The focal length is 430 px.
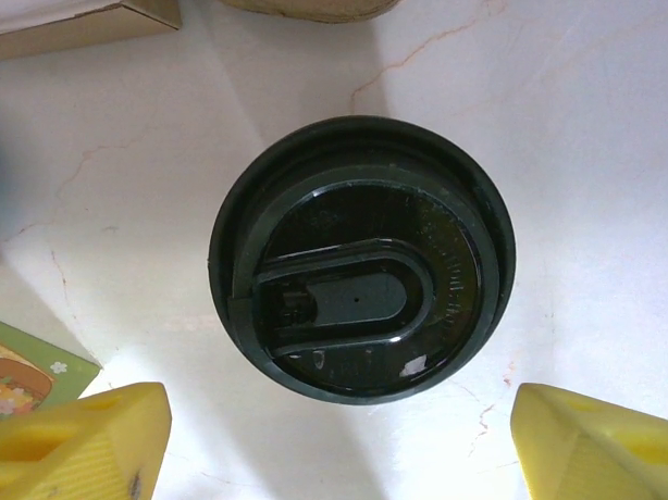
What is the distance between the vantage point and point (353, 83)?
210 mm

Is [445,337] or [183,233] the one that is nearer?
[445,337]

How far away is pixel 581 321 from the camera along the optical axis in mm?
253

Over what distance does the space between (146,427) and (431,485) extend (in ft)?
0.88

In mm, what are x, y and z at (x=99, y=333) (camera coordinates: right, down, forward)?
(-141, 50, 255)

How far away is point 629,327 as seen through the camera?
25.4 centimetres

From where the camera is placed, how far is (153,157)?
0.725ft

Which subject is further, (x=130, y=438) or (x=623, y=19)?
(x=623, y=19)

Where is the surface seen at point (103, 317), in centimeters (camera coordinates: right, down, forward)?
(-13.6, 4.0, 25.2)

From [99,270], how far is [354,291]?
192 mm

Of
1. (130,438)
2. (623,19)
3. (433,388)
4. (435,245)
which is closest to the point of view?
(130,438)

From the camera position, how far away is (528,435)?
8.8 cm

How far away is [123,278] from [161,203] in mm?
52

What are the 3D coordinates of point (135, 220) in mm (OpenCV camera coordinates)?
(-108, -16, 232)

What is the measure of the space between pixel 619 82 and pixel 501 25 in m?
0.07

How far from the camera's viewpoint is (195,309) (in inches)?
9.85

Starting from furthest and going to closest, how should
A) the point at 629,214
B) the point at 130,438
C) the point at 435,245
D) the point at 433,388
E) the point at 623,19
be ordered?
the point at 433,388
the point at 629,214
the point at 623,19
the point at 435,245
the point at 130,438

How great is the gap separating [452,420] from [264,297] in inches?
8.58

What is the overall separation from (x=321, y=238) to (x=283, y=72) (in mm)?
136

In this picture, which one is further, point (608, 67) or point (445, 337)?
point (608, 67)

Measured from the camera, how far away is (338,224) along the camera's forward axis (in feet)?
0.33

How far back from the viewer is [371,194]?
9.9 cm

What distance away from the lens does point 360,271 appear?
4.18 inches
